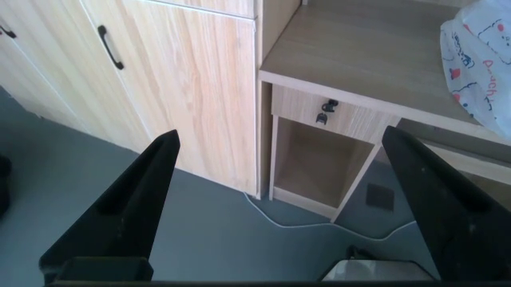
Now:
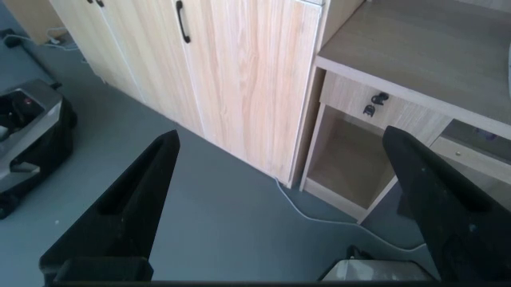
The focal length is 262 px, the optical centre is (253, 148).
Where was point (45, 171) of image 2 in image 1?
out of view
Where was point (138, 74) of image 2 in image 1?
[75, 106]
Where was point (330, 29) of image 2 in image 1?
[269, 40]
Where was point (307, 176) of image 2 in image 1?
[274, 185]
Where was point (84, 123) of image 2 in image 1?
[22, 166]
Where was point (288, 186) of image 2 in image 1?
[258, 198]
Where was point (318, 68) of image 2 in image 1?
[263, 82]
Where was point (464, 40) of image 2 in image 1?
[399, 35]
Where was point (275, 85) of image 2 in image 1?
[223, 103]
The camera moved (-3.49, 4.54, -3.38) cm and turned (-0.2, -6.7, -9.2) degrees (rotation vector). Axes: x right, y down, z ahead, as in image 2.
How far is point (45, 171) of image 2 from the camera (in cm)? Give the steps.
Same point in image 1: out of view, so can't triangulate
Depth by eye ≈ 108.5 cm
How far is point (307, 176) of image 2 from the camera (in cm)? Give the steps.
Same point in image 1: (274, 185)
Lens distortion: small
Corrected for the turn = (274, 185) rotated by (0.2, 6.7, 9.2) degrees = (299, 190)
Parallax in y = 190 − 176 = 14 px
Pixels from centre = 190 − 148 = 42 px
Depth = (focal length × move down − pixels from centre × move ahead) ÷ parallax = (262 × 4.54 − 42 × (-3.38)) ÷ 14 = (1189.48 − (-141.96)) ÷ 14 = 1331.44 ÷ 14 = 95.1 cm
